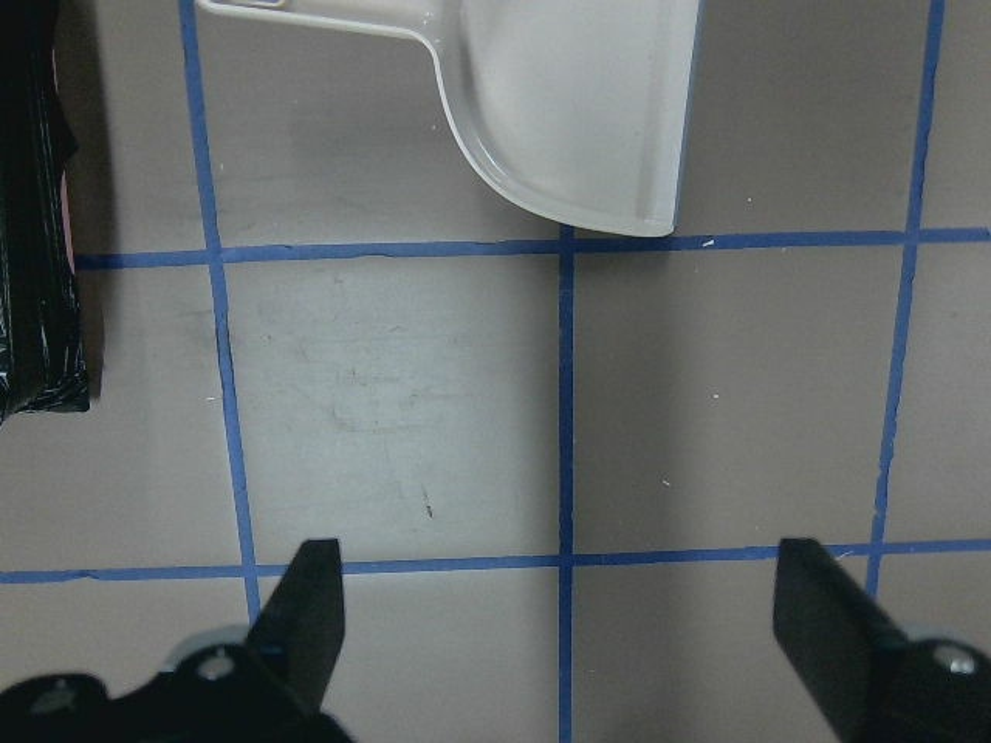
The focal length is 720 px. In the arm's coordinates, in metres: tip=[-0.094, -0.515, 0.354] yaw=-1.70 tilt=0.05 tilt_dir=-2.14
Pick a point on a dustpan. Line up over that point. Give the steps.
Dustpan: pixel (565, 92)
Going straight down, the gripper lands at: (512, 310)
Error right in the image ≈ 0.036 m
Error up in the image ≈ 0.143 m
Image right, in the arm's axes = (cos(yaw), sin(yaw)) = (cos(-1.70), sin(-1.70)) = (-0.129, -0.992)
Image up, in the arm's axes = (-sin(yaw), cos(yaw)) = (0.992, -0.129)
Move = error right · image right + error up · image up = 0.036 · (-0.129, -0.992) + 0.143 · (0.992, -0.129) = (0.137, -0.054) m
Target = tip + move = (-0.094, -0.515) + (0.137, -0.054) = (0.043, -0.569) m
Distance to move = √(0.137² + (-0.054)²) = 0.147 m
Lined up to begin with (within 0.02 m)? 0.147 ≥ 0.02, so no
